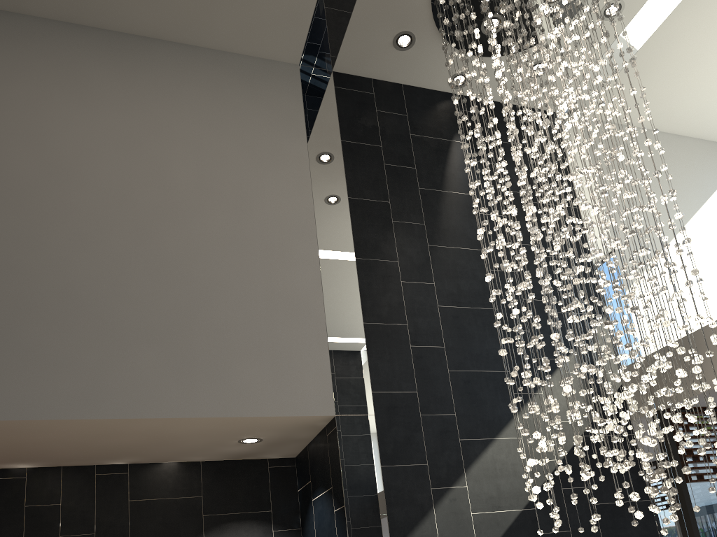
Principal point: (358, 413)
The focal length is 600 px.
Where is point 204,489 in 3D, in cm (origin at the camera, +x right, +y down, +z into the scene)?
(-130, 65, 512)

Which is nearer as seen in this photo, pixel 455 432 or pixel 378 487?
pixel 378 487

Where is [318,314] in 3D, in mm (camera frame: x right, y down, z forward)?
(-300, -738, 4492)

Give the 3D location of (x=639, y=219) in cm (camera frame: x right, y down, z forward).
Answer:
(200, -139, 430)

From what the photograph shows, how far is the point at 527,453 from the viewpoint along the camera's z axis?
4.71 m

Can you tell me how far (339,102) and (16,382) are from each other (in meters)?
3.47

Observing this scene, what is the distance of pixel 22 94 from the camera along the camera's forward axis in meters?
4.27

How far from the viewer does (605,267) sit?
5599 millimetres

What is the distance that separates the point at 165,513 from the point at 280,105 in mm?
3485

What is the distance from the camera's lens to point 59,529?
4686 millimetres

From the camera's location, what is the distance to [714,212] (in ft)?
20.9

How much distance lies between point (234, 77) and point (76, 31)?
1.19 m

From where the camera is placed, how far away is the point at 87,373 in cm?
384

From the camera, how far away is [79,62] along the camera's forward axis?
14.7 feet

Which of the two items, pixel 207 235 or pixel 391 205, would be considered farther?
pixel 391 205

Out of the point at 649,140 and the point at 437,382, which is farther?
the point at 437,382

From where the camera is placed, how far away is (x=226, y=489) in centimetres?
518

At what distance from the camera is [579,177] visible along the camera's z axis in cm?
361

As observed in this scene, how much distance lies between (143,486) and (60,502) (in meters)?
0.63

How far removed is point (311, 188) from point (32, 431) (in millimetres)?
2733

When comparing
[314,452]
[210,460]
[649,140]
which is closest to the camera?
[649,140]

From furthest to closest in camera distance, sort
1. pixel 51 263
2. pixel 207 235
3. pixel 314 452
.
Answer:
pixel 314 452
pixel 207 235
pixel 51 263

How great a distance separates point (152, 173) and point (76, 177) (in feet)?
1.68
